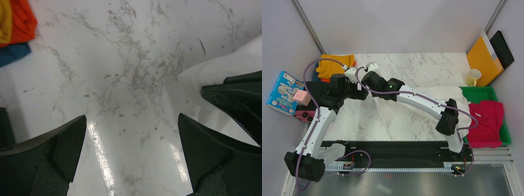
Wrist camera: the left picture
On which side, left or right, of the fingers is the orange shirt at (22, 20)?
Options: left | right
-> left
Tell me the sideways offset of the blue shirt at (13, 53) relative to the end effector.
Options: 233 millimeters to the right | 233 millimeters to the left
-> 233 millimeters to the left
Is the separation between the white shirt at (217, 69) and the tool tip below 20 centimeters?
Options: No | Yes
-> Yes
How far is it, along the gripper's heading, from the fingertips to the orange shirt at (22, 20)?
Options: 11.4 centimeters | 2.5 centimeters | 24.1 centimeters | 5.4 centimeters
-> 24.1 centimeters
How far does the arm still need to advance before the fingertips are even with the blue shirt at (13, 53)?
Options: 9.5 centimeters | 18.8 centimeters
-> 18.8 centimeters
